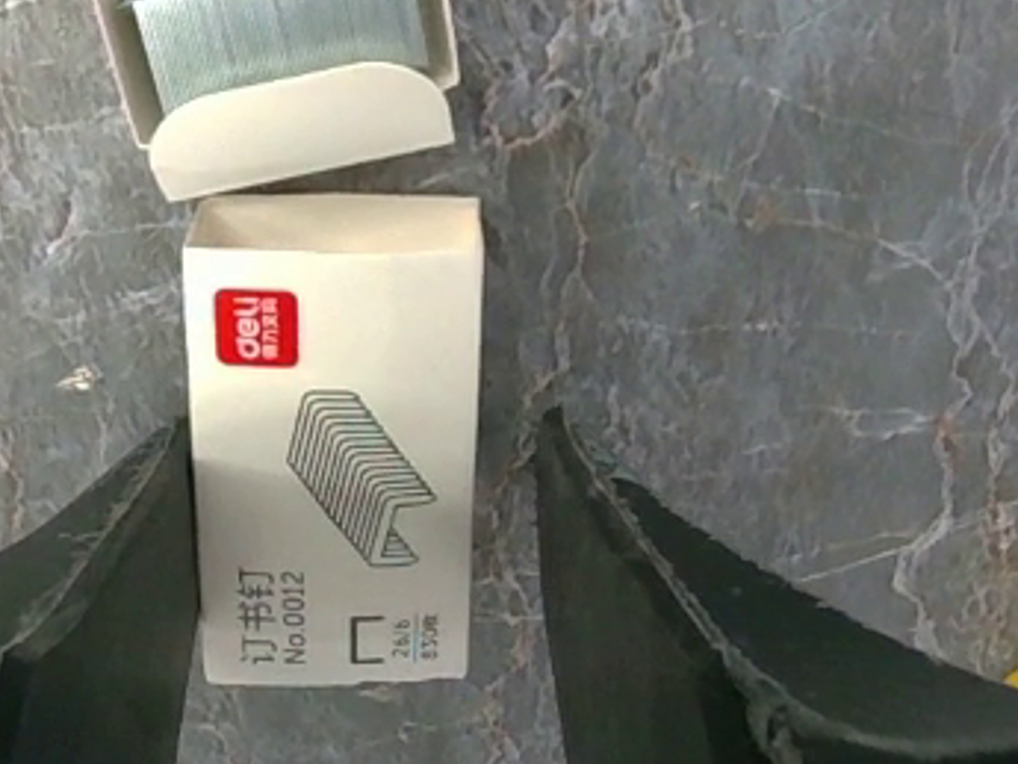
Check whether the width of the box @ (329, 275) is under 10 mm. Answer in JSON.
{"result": false}

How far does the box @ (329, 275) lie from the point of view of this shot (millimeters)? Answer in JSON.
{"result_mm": 126}

